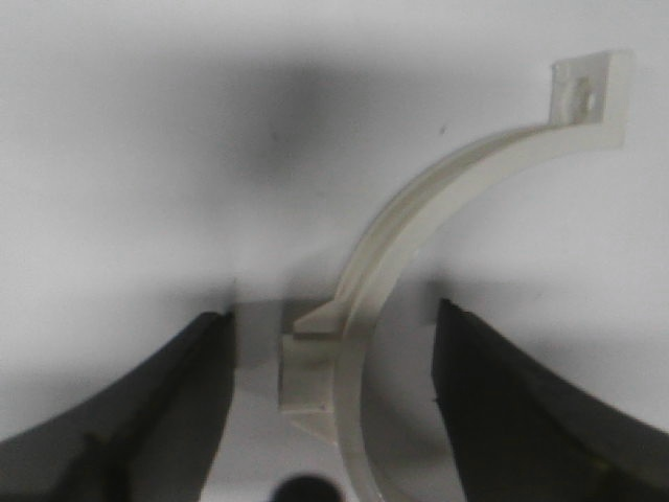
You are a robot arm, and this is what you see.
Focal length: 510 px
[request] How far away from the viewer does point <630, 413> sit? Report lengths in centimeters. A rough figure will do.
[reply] 15 centimeters
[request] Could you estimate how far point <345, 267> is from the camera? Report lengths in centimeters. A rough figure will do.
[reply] 13 centimeters
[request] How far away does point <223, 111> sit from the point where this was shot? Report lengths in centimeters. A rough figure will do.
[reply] 12 centimeters
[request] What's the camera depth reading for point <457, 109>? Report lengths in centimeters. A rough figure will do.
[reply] 13 centimeters
